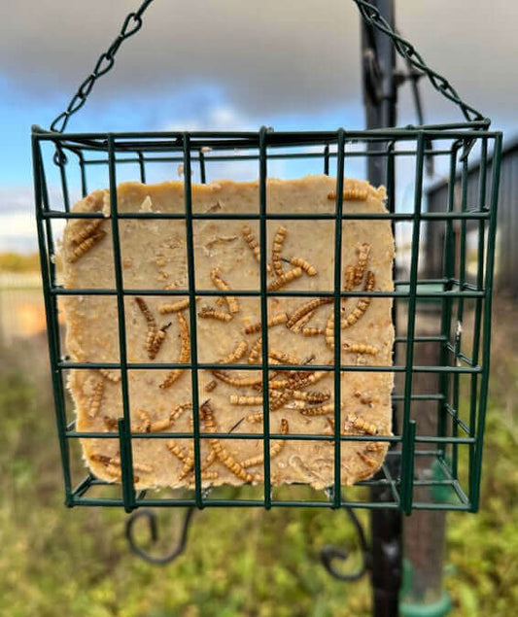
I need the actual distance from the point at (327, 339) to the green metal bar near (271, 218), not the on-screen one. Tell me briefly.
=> 4.7 centimetres
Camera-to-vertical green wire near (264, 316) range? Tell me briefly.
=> That's 28.3 centimetres.
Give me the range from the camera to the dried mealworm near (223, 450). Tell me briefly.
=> About 30.6 centimetres.
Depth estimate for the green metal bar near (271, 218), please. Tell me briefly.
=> The depth is 27.6 centimetres.
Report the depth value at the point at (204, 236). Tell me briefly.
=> About 29.9 centimetres.
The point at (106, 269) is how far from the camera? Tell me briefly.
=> It's about 30.3 centimetres away.
